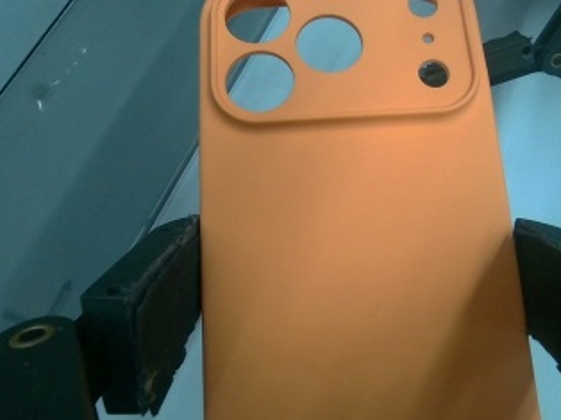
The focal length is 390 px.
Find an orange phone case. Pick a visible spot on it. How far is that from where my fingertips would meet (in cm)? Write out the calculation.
Where the fingertips would meet: pixel (356, 240), depth ≈ 11.4 cm
Orange phone case: pixel (363, 327), depth ≈ 8.5 cm
Ahead = object depth − fingertip depth = 8.5 − 11.4 = -2.9 cm
Right of the fingertips ≈ -0.1 cm
Down from the fingertips ≈ 1.7 cm
Total distance = √(ahead² + right² + down²) = √((-2.9)² + (-0.1)² + 1.7²) = 3.4 cm
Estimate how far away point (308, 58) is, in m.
0.20
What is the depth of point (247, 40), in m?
0.20
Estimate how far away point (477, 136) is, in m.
0.09
